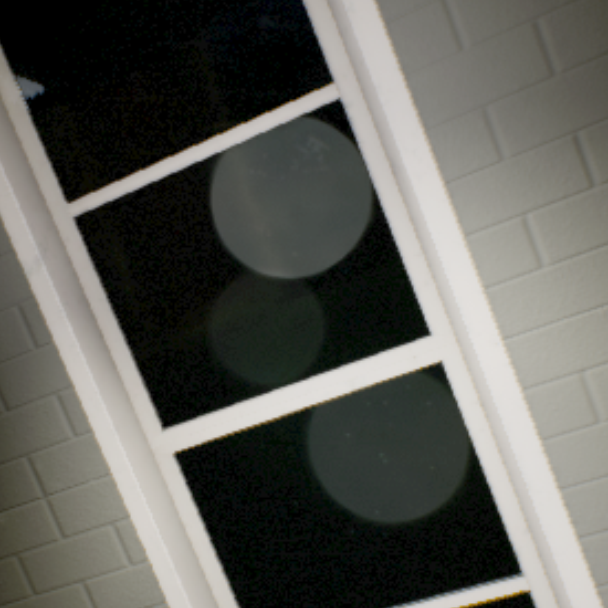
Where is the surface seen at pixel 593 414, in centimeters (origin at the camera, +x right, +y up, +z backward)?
(85, -34, -226)

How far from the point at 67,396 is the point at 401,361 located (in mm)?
1139

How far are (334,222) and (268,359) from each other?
20.5 inches

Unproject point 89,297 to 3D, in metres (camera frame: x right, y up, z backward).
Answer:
(-0.77, 0.02, -2.45)

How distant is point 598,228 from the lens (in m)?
2.18

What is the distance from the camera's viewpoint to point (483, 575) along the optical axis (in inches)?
100

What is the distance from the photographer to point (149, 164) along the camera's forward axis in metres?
2.40

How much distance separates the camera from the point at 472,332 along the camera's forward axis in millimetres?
2216

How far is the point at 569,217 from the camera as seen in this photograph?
7.14 feet

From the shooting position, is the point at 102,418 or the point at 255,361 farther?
the point at 255,361

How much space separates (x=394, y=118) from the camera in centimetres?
214

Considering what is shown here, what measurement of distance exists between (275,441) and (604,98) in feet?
4.81

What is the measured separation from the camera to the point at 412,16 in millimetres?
2118

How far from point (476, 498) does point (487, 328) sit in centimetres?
66

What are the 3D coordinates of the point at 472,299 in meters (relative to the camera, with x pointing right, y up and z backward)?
(0.48, 0.01, -2.20)

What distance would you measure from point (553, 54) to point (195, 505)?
1861mm

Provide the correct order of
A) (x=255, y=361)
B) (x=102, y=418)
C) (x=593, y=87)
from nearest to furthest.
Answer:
(x=593, y=87) < (x=102, y=418) < (x=255, y=361)

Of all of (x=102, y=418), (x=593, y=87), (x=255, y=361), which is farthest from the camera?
(x=255, y=361)

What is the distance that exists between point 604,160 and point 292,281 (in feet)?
3.22

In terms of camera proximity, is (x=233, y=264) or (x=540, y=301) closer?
(x=540, y=301)

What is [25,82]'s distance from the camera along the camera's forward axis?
238 centimetres

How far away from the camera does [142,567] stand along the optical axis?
2.41 m

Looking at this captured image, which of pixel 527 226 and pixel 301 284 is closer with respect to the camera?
pixel 527 226
